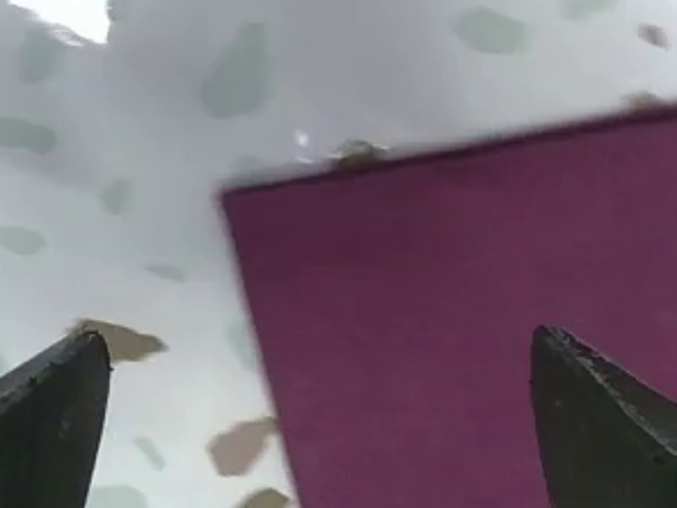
the spot at pixel x=405, y=378 ↔ the spot at pixel x=53, y=239 distance (centimeters)	8.1
straight-line distance the spot at pixel x=154, y=213 to the spot at pixel x=570, y=502 (centimeters)	9.7
measured depth of the spot at pixel x=570, y=502 (centimeters)	12.6
distance from the spot at pixel x=383, y=369 to the spot at pixel x=296, y=227 (centimeters)	4.1
the spot at pixel x=131, y=10 z-depth (centimeters)	15.8
viewer distance to the spot at pixel x=296, y=227 (centimeters)	18.2
